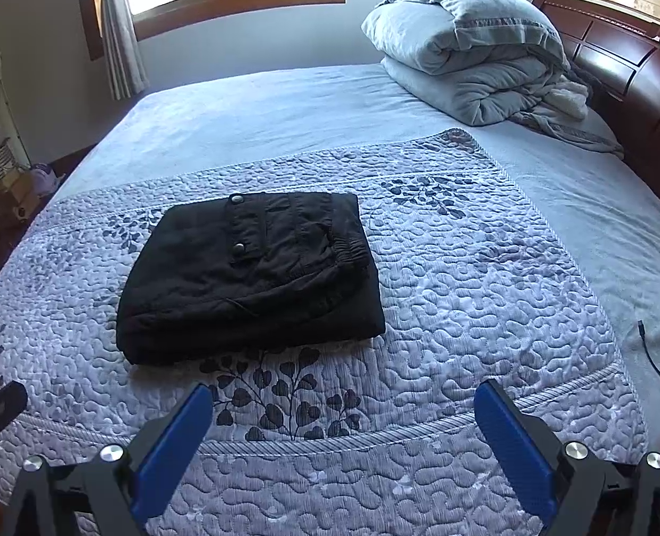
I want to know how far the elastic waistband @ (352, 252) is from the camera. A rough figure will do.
About 15 inches
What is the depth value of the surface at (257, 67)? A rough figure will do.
About 68 inches
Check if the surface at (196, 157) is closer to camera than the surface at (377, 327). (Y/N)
N
